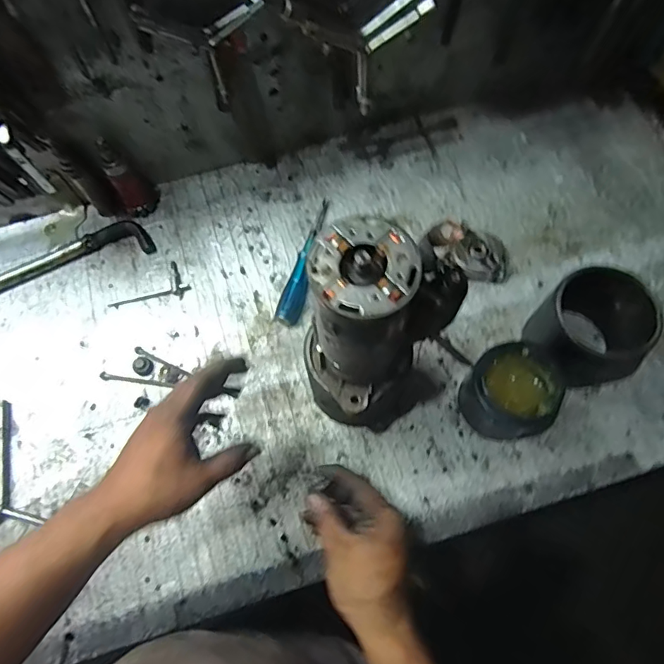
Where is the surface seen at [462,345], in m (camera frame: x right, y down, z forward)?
(0.164, 0.017, 0.619)

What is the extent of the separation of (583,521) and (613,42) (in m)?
1.55

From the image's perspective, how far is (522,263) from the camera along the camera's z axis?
0.66m

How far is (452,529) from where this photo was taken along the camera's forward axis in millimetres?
544

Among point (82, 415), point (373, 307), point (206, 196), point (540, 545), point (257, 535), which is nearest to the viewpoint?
point (373, 307)

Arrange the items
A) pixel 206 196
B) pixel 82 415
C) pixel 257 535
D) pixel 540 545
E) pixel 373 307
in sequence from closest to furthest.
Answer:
pixel 373 307 → pixel 257 535 → pixel 82 415 → pixel 206 196 → pixel 540 545

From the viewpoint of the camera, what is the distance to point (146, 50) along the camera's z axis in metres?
0.54

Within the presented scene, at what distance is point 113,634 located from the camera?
520 mm

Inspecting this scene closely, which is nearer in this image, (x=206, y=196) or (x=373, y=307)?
(x=373, y=307)

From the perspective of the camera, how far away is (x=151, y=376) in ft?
2.03

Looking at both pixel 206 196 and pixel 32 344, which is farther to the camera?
pixel 206 196

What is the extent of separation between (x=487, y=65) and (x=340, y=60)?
22.5 cm

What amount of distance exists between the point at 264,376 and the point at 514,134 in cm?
52.5

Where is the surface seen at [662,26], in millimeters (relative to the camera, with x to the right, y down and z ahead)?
(448, -414, 664)

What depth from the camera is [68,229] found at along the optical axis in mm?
710

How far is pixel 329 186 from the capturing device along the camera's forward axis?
0.72m

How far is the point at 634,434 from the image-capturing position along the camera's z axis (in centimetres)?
57.2

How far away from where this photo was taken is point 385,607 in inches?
15.34

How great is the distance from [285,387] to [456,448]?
0.715 ft

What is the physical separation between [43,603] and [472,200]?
2.168 ft

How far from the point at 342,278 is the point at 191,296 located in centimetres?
39.0

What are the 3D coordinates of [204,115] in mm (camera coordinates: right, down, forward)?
(-170, -290, 655)

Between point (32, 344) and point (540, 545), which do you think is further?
point (540, 545)
